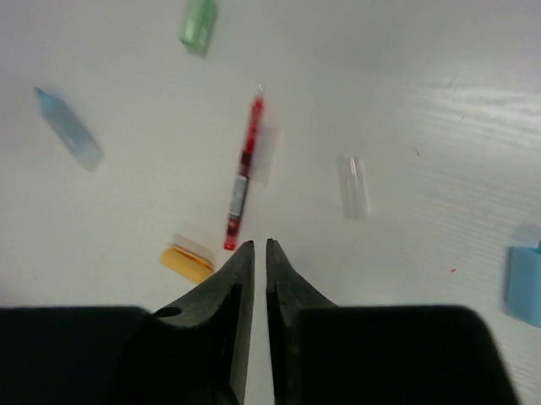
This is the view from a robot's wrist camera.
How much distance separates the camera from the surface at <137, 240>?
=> The camera depth at the surface at <137, 240> is 29.9 cm.
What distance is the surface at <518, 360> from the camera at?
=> The camera depth at the surface at <518, 360> is 19.1 cm.
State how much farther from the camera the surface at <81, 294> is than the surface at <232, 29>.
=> The depth gap between the surface at <232, 29> and the farther surface at <81, 294> is 8.6 cm.
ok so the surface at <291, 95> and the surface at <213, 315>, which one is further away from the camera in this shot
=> Of the surface at <291, 95> and the surface at <213, 315>, the more remote from the camera is the surface at <291, 95>.
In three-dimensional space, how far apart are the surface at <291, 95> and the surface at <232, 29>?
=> Between the surface at <291, 95> and the surface at <232, 29>, the distance is 7.0 cm.
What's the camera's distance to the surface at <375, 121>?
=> The camera is separated from the surface at <375, 121> by 21.3 cm.
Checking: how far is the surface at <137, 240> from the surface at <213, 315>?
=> The Euclidean distance from the surface at <137, 240> to the surface at <213, 315> measures 25.5 cm.
